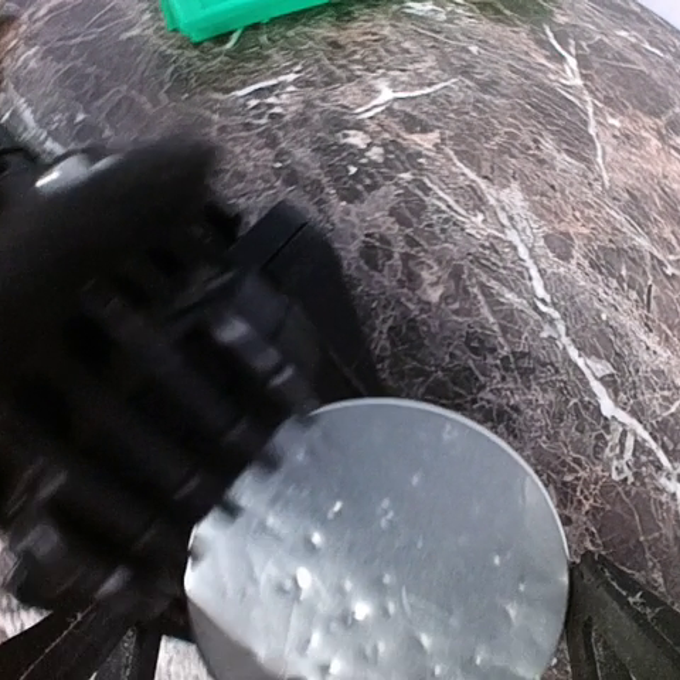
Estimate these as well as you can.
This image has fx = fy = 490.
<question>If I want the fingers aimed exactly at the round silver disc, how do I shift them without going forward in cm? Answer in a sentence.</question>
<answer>To center the round silver disc on the tool axis, the gripper moves 0.8 centimetres to the right and 0.8 centimetres up.</answer>
